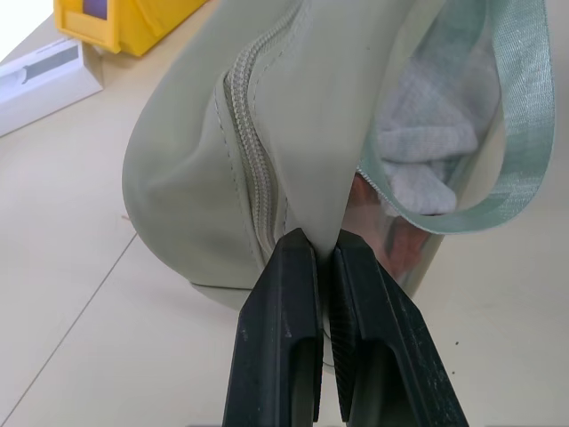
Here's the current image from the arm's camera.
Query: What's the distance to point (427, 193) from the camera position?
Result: 191 millimetres
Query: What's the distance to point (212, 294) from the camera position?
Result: 157 millimetres
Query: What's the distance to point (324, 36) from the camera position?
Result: 91 millimetres
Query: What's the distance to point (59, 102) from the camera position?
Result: 386 millimetres
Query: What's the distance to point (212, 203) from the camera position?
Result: 106 millimetres
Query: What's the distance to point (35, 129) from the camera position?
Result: 389 millimetres
